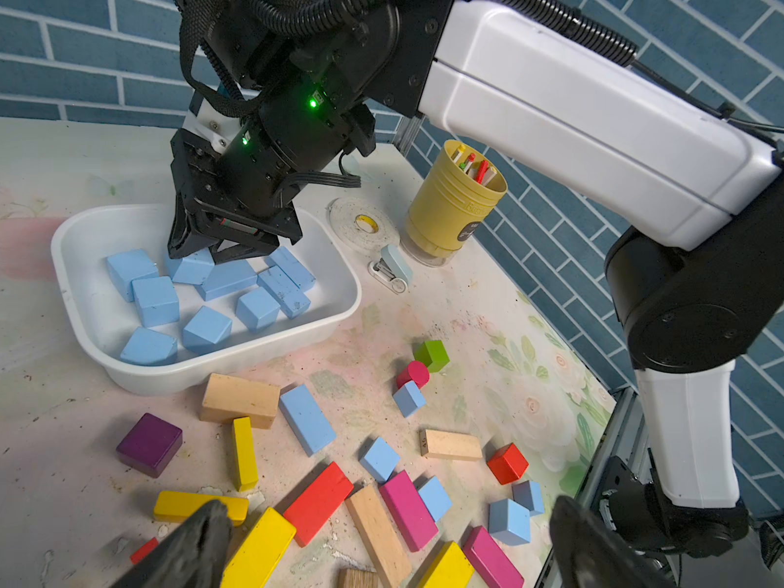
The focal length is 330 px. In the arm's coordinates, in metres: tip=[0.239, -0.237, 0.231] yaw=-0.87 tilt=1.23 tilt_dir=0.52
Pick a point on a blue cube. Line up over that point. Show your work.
Blue cube: pixel (132, 266)
Where the gripper would land: (261, 571)
Gap right in the picture ≈ -0.166 m
Gap up in the picture ≈ 0.204 m
Picture right, in the arm's axes = (cos(yaw), sin(yaw)) = (cos(-0.87), sin(-0.87)) = (0.645, -0.764)
Picture up, in the arm's axes = (-sin(yaw), cos(yaw)) = (0.764, 0.645)
Move = gap right · picture right + gap up · picture up = -0.166 · (0.645, -0.764) + 0.204 · (0.764, 0.645) = (0.049, 0.258) m
Goal = tip + move = (0.239, -0.237) + (0.049, 0.258) = (0.288, 0.021) m
Length of the move = √(0.049² + 0.258²) = 0.263 m
Lined up before moving (within 0.02 m)? 0.263 ≥ 0.02, so no
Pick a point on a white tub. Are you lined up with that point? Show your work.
White tub: pixel (102, 231)
Where the gripper would land: (261, 571)
Gap right in the picture ≈ -0.191 m
Gap up in the picture ≈ 0.215 m
Picture right, in the arm's axes = (cos(yaw), sin(yaw)) = (cos(-0.87), sin(-0.87)) = (0.645, -0.764)
Picture up, in the arm's axes = (-sin(yaw), cos(yaw)) = (0.764, 0.645)
Move = gap right · picture right + gap up · picture up = -0.191 · (0.645, -0.764) + 0.215 · (0.764, 0.645) = (0.041, 0.285) m
Goal = tip + move = (0.239, -0.237) + (0.041, 0.285) = (0.280, 0.048) m
Length of the move = √(0.041² + 0.285²) = 0.288 m
Lined up (within 0.02 m)? 0.288 ≥ 0.02, so no
